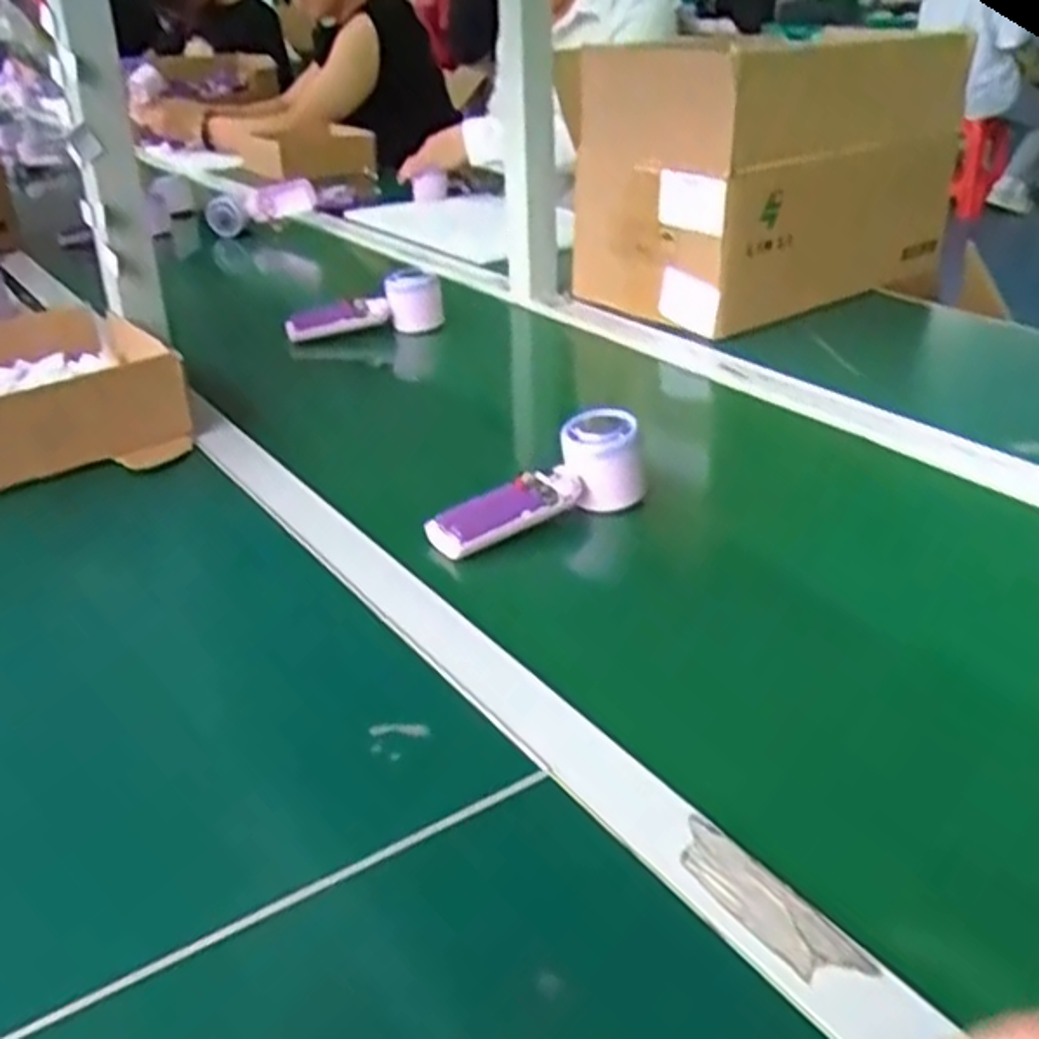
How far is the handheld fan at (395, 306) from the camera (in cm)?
114.0
